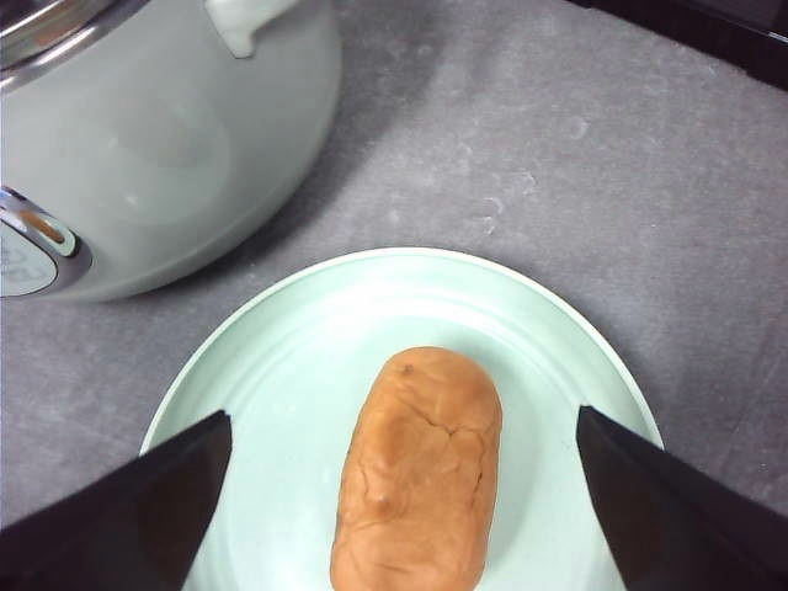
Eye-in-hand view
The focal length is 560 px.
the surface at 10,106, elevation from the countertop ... 13 centimeters.
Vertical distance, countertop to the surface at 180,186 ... 7 centimeters.
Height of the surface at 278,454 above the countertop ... 0 centimeters.
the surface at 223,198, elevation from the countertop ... 5 centimeters.
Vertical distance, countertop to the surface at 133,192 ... 8 centimeters.
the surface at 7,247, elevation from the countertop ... 8 centimeters.
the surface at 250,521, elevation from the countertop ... 0 centimeters.
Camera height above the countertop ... 24 centimeters.
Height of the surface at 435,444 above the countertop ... 6 centimeters.
